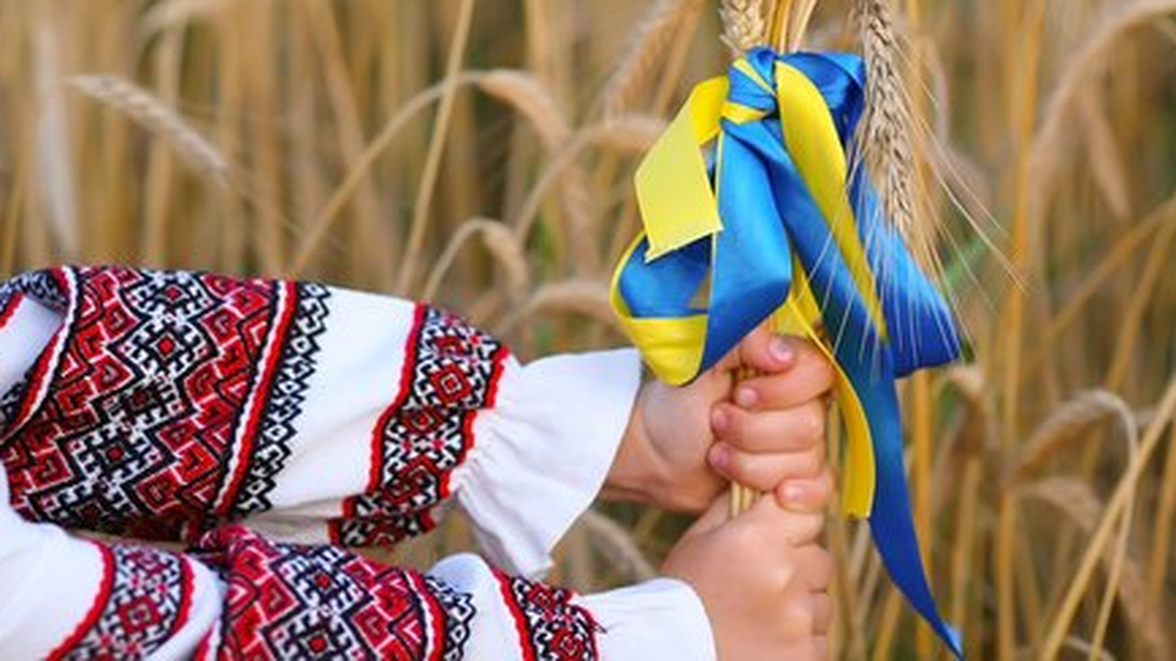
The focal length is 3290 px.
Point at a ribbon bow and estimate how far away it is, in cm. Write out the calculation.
Location: (789, 266)
Edges: (708, 82), (957, 651)
Apparent span = √((957 − 708)² + (651 − 82)²) = 621 px
True span ≈ 19.0 cm
Distance = focal length × true span / apparent span = 3290 × 19.0 / 621 = 100.7 cm
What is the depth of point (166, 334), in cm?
104.3
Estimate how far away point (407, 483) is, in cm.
106.7
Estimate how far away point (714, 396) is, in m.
1.06
